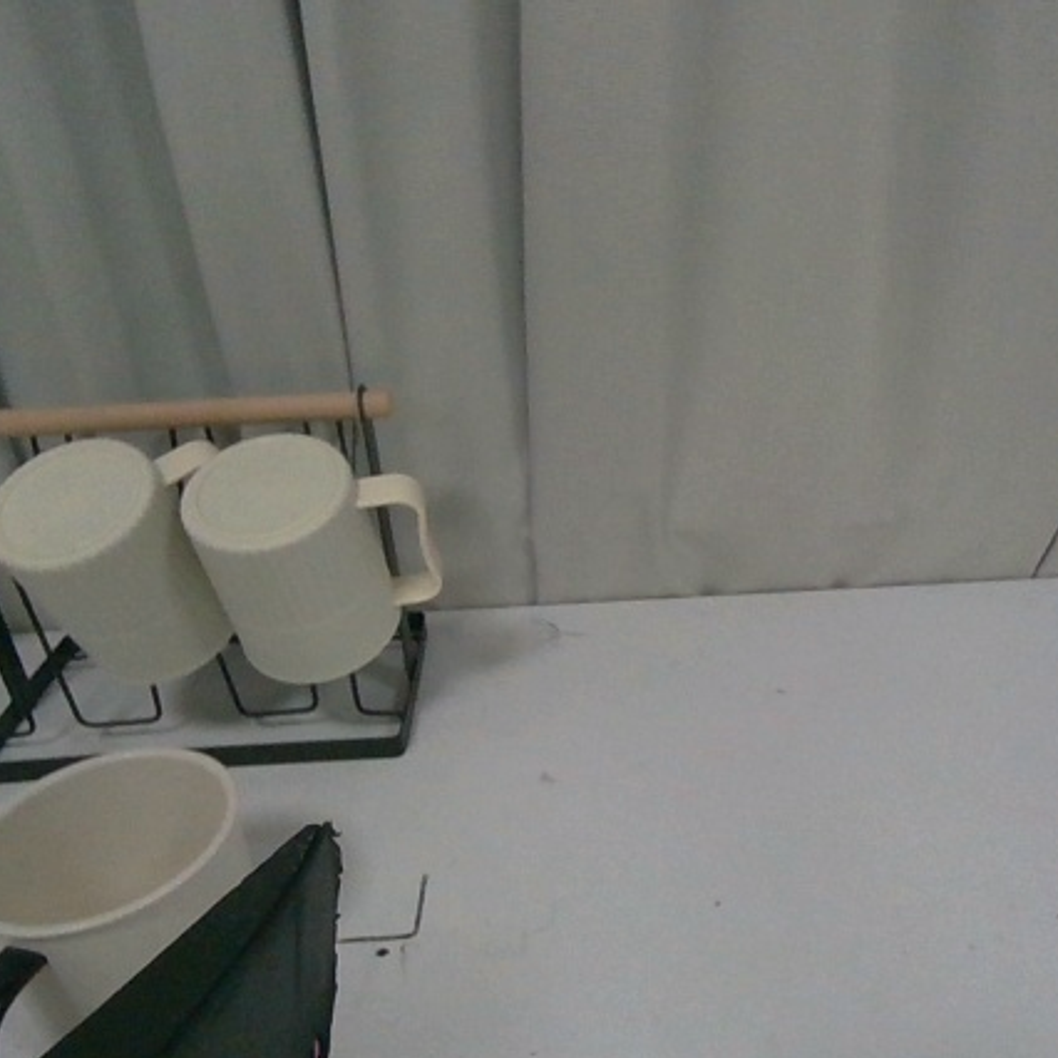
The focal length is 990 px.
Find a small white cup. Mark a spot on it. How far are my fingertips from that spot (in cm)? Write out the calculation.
Where the fingertips would meet: pixel (697, 830), depth ≈ 10.0 cm
Small white cup: pixel (117, 845), depth ≈ 39.6 cm
Forward = object depth − fingertip depth = 39.6 − 10.0 = 29.6 cm
Right of the fingertips ≈ -21.0 cm
Down from the fingertips ≈ 7.3 cm
Distance = √(forward² + right² + down²) = √(29.6² + (-21.0)² + 7.3²) = 37.0 cm
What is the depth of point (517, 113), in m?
0.472
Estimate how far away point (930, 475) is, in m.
0.607
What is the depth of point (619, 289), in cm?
51.7
